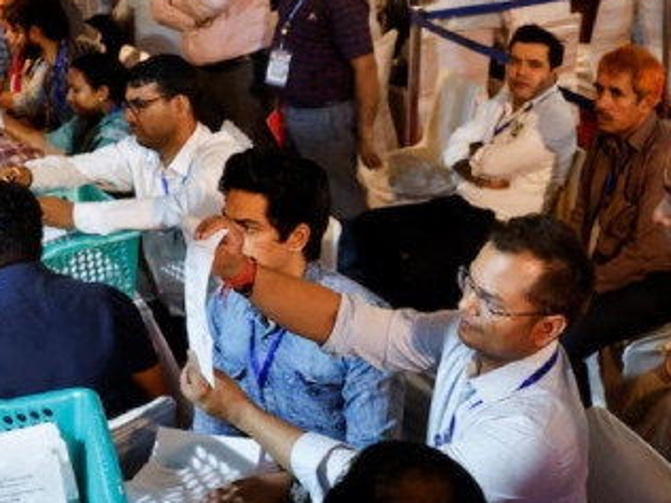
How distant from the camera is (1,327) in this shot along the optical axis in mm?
2450

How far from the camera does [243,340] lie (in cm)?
249

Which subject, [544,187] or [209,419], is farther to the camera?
[544,187]

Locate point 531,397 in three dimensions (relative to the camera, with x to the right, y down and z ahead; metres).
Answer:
(0.32, 0.24, 1.86)

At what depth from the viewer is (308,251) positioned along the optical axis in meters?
2.66

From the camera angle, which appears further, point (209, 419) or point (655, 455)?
point (209, 419)

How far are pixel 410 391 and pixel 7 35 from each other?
381cm

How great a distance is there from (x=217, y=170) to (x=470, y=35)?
3.88 metres

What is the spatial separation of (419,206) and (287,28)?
95 centimetres

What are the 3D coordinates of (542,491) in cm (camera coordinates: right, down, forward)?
(33, 38, 178)

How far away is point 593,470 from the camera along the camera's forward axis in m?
2.07

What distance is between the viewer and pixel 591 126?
660 centimetres

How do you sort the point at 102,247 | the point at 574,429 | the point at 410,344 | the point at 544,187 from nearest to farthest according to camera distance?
1. the point at 574,429
2. the point at 410,344
3. the point at 102,247
4. the point at 544,187

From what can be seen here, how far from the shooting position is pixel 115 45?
575cm

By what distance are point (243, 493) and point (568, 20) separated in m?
5.53

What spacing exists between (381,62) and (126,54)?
1286 mm

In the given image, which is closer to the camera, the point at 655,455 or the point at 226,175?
the point at 655,455

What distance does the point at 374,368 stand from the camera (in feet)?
7.46

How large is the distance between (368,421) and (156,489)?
1.52 ft

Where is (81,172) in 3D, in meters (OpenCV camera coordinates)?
(-0.86, -0.26, 3.97)

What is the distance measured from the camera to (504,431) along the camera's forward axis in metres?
1.81

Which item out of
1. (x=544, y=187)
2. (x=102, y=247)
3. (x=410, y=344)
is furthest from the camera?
(x=544, y=187)

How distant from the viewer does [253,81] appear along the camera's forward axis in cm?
535
